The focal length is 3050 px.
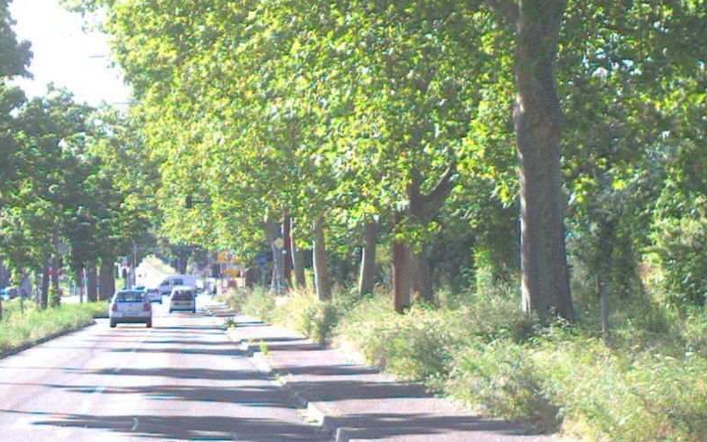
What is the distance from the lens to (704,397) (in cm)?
2352

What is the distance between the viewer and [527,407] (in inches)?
1211

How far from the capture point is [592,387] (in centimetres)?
2750

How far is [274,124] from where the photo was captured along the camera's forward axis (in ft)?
222

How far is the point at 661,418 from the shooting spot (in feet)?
79.4

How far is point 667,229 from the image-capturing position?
68.5 meters
